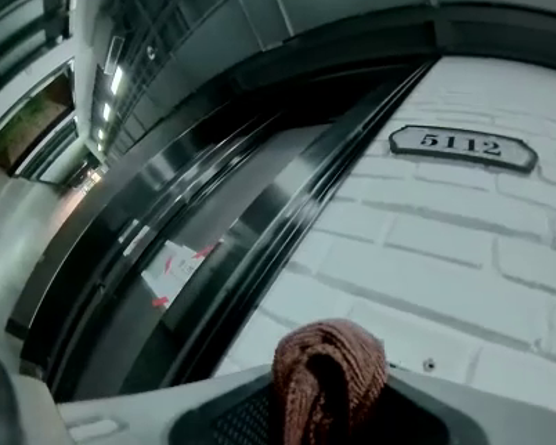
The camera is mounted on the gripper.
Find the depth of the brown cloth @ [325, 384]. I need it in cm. 7
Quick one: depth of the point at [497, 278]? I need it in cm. 13
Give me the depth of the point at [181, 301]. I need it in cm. 26
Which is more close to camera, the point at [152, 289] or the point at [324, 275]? point at [324, 275]
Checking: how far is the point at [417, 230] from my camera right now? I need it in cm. 21
